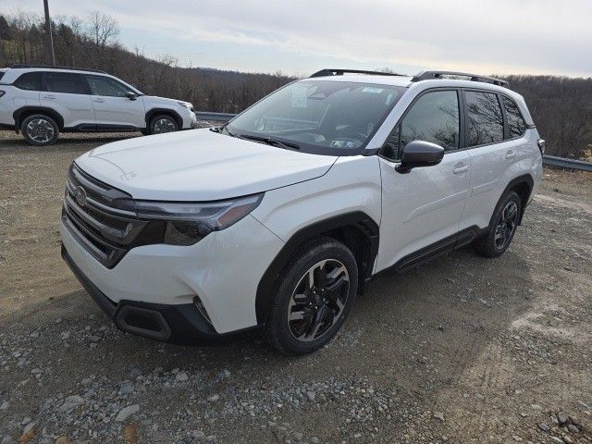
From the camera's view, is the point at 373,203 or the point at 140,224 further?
the point at 373,203

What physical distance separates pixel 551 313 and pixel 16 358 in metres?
4.13

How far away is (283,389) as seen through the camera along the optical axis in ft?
8.52

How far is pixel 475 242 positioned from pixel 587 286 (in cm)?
113

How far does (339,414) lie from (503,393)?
3.59 ft

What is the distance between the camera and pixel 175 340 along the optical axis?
7.55 ft

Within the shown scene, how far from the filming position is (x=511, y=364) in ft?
9.92

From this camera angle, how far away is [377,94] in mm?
3383

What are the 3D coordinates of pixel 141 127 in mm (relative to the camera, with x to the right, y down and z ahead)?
(-3921, -2399, 11016)

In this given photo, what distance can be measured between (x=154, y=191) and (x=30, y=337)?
1573 mm

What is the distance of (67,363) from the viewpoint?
106 inches

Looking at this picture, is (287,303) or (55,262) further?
(55,262)

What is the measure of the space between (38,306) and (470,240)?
12.3ft

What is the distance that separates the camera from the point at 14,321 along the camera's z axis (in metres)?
3.07

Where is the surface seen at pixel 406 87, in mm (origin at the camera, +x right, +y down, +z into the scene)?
(851, -1036, 3350)

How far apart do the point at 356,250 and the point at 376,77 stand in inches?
64.6

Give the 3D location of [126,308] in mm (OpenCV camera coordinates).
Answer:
(-901, 459, 2311)

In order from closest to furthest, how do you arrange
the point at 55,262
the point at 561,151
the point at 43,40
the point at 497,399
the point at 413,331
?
the point at 497,399 → the point at 413,331 → the point at 55,262 → the point at 43,40 → the point at 561,151

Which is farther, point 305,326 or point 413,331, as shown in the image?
point 413,331

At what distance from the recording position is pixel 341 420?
241 centimetres

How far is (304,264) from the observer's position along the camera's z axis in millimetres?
2557

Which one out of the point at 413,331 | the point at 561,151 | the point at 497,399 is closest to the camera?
the point at 497,399

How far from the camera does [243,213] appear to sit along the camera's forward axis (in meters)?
2.22
